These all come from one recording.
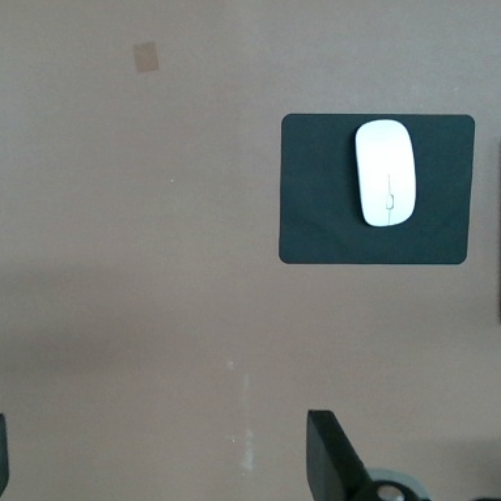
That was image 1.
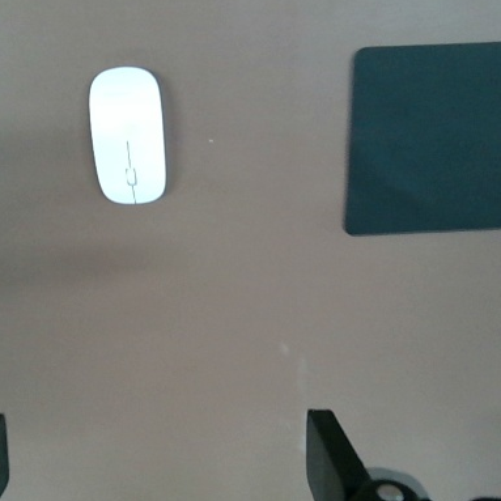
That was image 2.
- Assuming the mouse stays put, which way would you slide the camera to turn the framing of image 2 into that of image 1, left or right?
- left
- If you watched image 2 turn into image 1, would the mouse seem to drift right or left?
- right
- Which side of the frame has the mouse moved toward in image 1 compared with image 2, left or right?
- right
